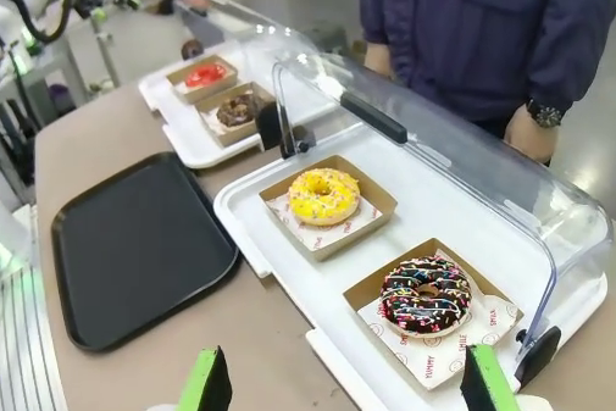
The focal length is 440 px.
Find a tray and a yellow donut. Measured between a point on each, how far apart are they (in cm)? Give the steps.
Tray: at (142, 245), depth ≈ 56.7 cm
Yellow donut: at (322, 195), depth ≈ 58.5 cm
Offset in the image plane ≈ 27.0 cm
Depth offset = 58.5 - 56.7 = 1.8 cm
Distance = √(offset in the image plane² + depth offset²) = √(27.0² + 1.8²) = 27.1 cm
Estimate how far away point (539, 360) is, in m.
0.382
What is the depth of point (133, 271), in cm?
53.5
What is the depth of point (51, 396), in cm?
54.1
